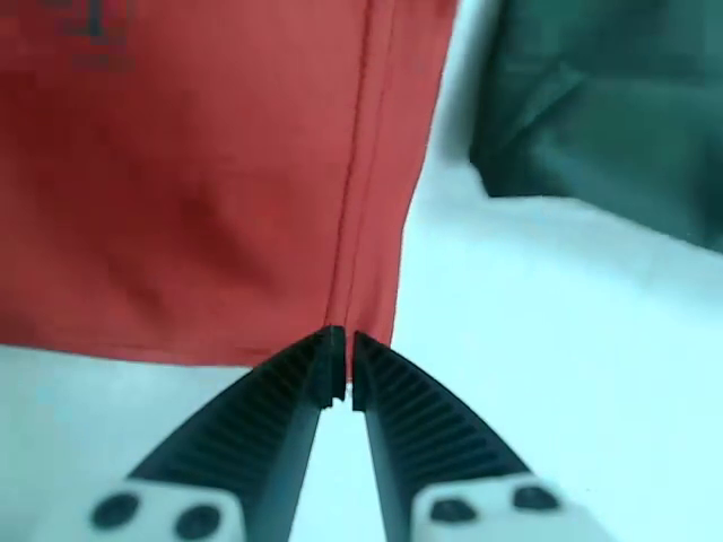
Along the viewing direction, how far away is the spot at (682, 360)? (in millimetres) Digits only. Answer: 177
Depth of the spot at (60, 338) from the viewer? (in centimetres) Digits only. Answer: 16.6
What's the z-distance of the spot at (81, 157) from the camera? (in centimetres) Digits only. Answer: 15.1
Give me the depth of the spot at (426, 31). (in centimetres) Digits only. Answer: 14.7
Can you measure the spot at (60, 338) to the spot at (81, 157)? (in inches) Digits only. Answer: 2.3
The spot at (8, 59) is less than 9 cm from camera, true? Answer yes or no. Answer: no
